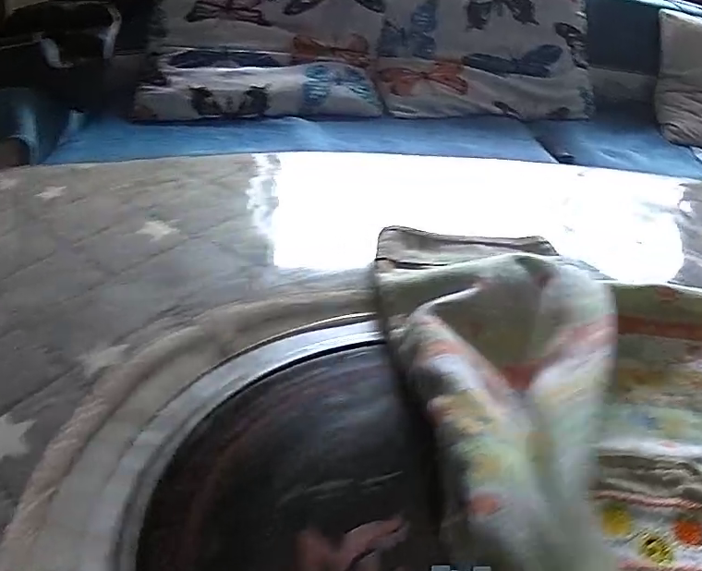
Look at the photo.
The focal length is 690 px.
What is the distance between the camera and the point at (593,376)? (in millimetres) Depth: 244 millimeters.
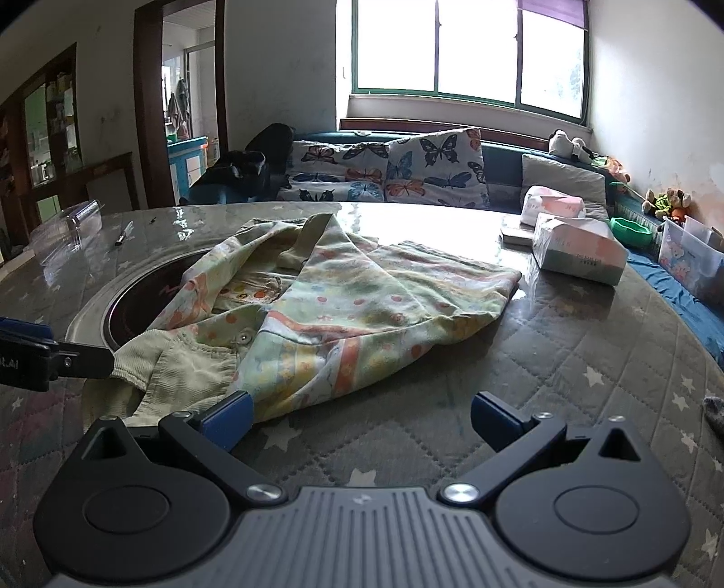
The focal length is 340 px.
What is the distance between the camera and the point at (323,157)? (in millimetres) Depth: 1776 millimeters.
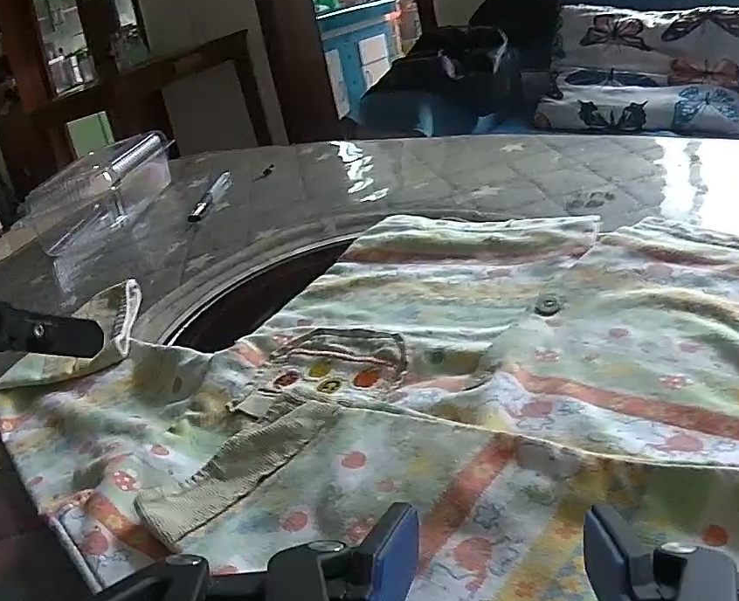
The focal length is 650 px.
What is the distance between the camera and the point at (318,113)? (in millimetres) Depth: 2921 millimeters.
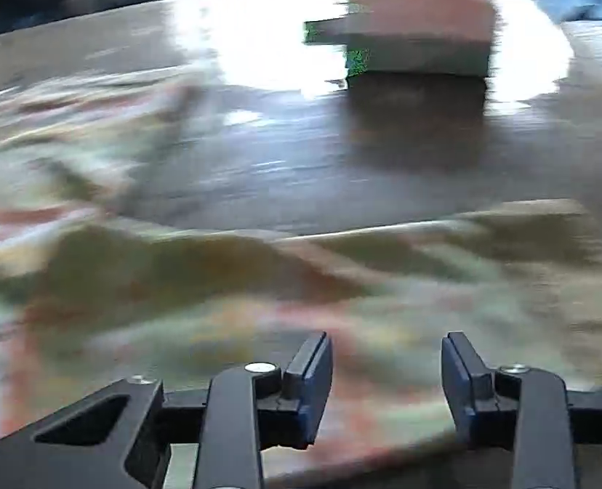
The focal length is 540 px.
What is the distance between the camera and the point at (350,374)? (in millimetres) Depth: 182 millimeters.
